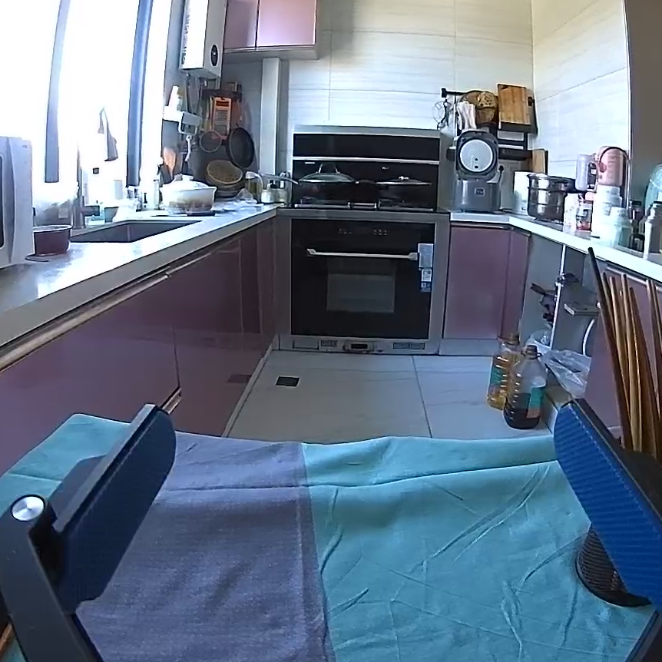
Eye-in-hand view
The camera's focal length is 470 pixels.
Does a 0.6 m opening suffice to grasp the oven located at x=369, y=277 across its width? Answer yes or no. No.
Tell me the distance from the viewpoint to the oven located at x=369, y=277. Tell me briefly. Looks like 2.43 m.
